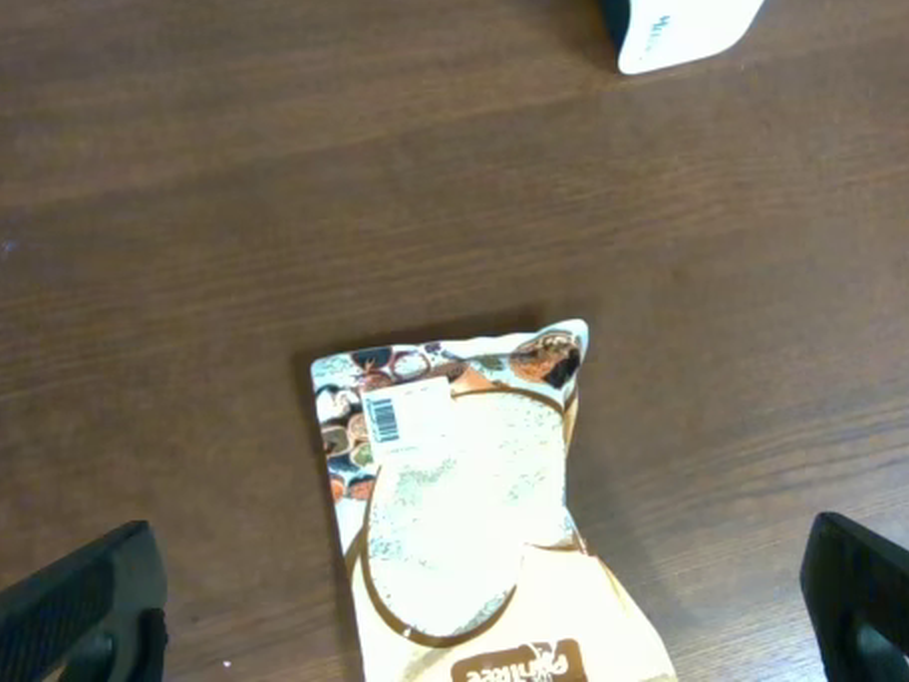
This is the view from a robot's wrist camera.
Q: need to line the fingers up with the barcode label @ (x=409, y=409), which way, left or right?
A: Left
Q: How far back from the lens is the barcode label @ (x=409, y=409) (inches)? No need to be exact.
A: 14 in
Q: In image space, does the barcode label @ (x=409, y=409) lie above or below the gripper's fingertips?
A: Above
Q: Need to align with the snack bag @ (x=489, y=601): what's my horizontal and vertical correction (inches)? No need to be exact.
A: Right 0 in, then down 8 in
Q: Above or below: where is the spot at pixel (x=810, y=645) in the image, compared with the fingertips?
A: Below
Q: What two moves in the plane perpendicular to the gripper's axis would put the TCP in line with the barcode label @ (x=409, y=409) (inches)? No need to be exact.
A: Left 2 in, then down 5 in
